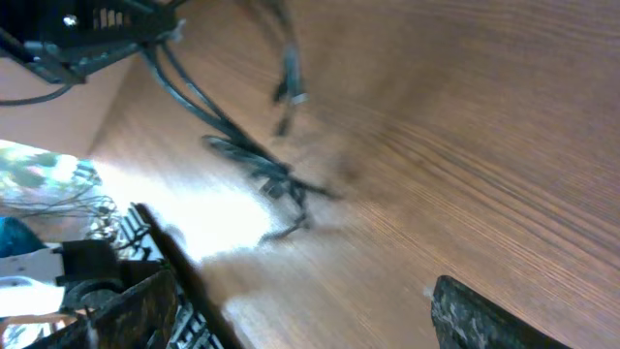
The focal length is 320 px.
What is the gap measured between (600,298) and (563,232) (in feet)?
0.170

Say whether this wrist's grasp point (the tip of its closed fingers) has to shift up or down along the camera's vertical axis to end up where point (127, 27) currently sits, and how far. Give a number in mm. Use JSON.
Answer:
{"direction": "up", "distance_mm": 137}

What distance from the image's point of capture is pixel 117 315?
0.215 ft

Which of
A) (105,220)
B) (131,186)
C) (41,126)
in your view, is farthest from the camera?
(105,220)

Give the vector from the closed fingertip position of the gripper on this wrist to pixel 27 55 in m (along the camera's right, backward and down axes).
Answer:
(-0.174, -0.100, -0.109)

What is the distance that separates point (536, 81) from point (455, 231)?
161 millimetres

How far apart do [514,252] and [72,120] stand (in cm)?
97.0

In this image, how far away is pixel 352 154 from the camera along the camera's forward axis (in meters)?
0.390

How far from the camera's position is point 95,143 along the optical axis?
2.760 ft

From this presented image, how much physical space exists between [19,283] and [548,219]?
1.761 ft

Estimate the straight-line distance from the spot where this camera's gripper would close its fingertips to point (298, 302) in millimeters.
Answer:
314

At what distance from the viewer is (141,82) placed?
766 mm

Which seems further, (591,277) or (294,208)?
(294,208)

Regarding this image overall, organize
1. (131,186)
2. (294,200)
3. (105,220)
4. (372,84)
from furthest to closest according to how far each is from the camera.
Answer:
(105,220) → (131,186) → (294,200) → (372,84)

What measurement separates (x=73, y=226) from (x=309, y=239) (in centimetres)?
273.6

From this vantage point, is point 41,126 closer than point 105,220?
Yes

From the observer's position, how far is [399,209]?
13.44 inches

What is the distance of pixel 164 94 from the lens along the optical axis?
2.268 ft

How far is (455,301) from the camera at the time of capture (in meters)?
0.078

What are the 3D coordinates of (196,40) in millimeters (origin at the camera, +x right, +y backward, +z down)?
(-237, -669, -286)

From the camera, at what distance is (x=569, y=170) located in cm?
26.7

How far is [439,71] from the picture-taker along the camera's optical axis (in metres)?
0.352

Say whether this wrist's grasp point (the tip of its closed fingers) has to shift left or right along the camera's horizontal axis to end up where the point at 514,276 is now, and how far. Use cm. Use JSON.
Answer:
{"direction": "right", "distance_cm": 18.0}

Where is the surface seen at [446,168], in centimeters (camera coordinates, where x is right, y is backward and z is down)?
(14.3, -32.4, -0.6)

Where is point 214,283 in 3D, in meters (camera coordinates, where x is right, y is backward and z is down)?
(-0.139, -0.472, 0.164)

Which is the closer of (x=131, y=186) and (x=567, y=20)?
(x=567, y=20)

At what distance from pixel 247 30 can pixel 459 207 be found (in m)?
0.474
